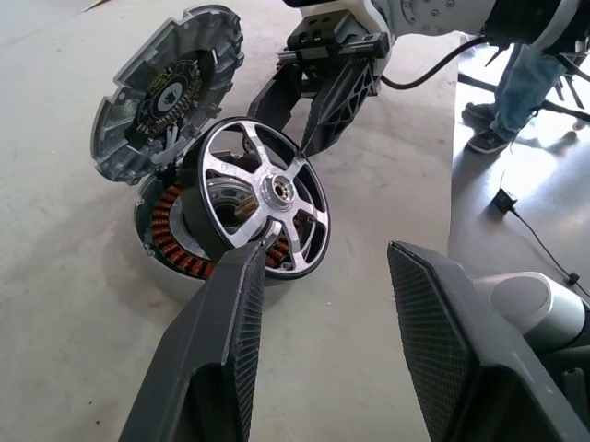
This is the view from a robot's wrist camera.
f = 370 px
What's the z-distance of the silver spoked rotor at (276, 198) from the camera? Approx. 18.0 centimetres
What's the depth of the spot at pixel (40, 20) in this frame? Approx. 34.6 centimetres
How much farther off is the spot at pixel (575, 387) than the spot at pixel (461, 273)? Approx. 19.2 centimetres
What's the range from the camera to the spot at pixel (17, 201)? Approx. 21.3 centimetres
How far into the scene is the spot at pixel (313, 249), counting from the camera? Approx. 19.5 centimetres
